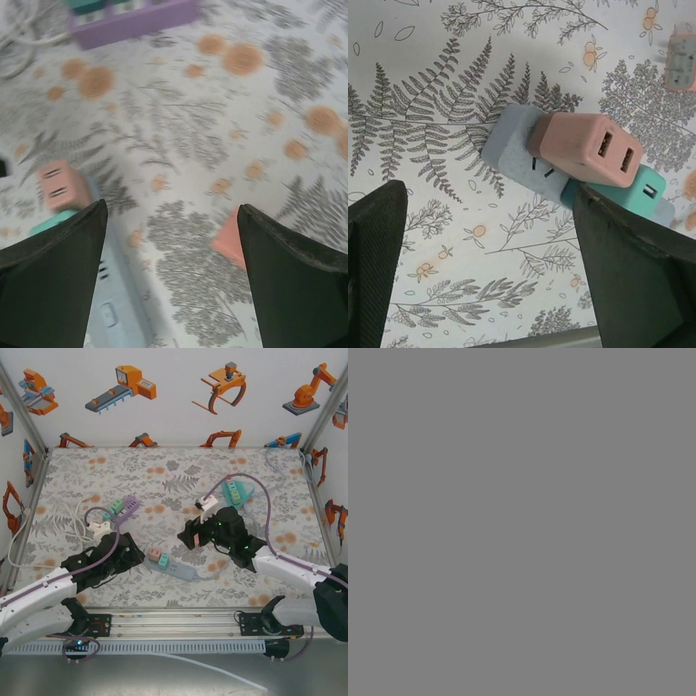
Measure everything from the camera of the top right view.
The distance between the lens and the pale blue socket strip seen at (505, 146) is 19.8 centimeters.
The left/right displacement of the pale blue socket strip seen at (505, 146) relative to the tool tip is 0.9 centimeters to the right.
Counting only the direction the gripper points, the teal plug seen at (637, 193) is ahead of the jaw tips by 2.1 centimeters.
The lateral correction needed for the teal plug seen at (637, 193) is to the right.
